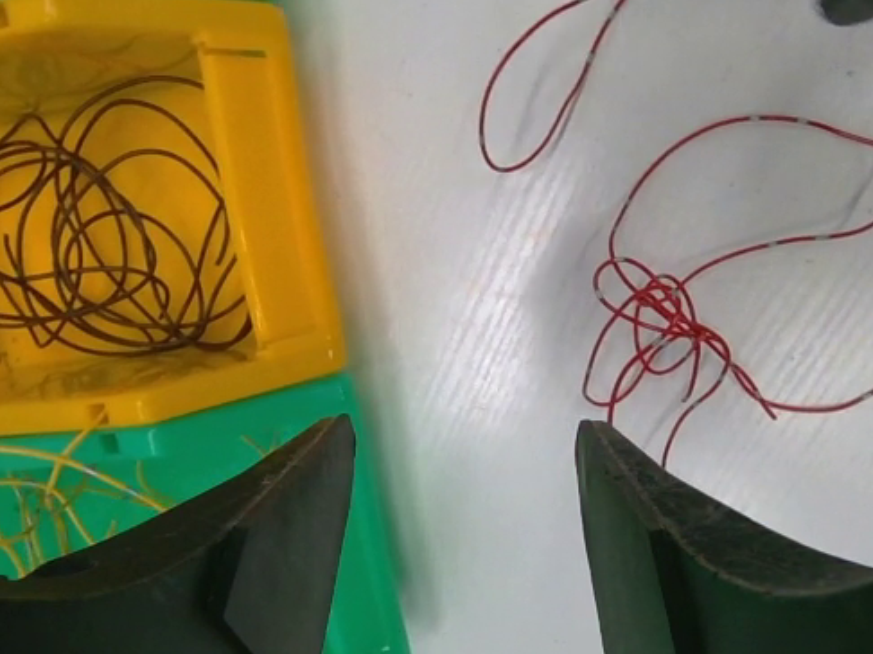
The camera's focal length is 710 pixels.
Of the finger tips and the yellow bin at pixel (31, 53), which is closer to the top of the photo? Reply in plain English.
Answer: The yellow bin at pixel (31, 53) is closer to the top edge than the finger tips.
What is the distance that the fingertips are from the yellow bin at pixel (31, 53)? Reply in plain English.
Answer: 171 mm away.
